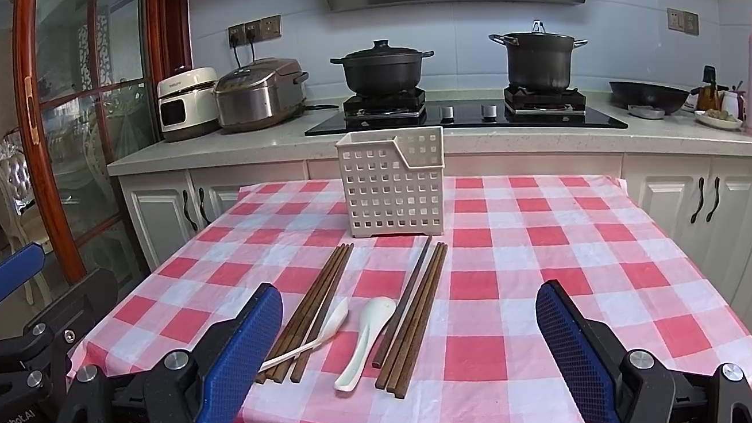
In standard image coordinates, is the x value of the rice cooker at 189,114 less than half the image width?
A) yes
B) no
A
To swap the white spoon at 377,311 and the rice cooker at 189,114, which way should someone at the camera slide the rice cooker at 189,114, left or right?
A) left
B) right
B
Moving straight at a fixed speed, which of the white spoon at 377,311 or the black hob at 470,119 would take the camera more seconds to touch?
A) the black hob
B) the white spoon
A
